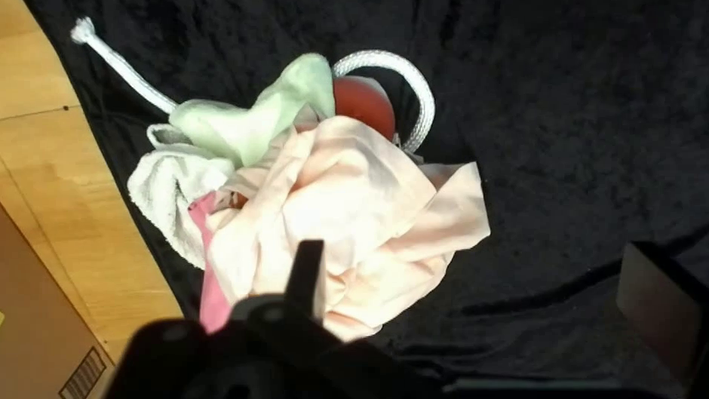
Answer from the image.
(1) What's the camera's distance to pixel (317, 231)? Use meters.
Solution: 0.416 m
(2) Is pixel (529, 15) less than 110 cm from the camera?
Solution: Yes
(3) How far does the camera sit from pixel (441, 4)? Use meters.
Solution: 0.466 m
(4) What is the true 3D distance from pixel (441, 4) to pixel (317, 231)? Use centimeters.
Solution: 22.2 cm
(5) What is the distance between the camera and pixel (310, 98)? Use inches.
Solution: 18.2 in
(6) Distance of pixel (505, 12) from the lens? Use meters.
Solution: 0.462 m
